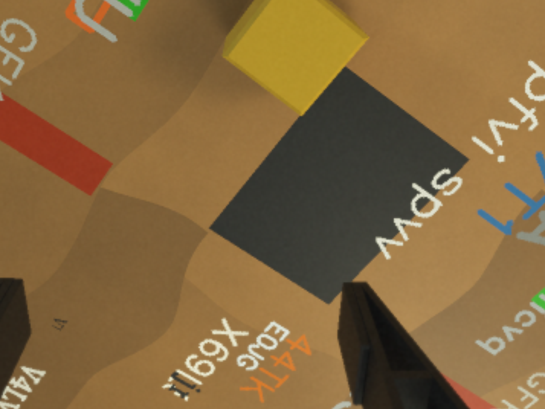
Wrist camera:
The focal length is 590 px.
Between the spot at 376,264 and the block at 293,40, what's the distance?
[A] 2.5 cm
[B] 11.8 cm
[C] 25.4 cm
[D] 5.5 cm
[B]
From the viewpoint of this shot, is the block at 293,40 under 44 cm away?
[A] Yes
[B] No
[A]
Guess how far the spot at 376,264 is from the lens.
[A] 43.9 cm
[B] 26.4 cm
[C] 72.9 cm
[B]
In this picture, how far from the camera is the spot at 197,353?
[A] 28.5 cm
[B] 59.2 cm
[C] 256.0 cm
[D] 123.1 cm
[A]
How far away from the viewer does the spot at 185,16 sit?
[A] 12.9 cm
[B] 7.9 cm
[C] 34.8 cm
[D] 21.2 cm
[D]
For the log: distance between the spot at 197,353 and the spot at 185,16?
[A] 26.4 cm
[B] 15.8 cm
[B]
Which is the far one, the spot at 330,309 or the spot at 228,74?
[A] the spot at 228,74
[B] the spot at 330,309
[B]
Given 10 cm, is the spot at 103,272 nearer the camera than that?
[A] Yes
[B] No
[B]
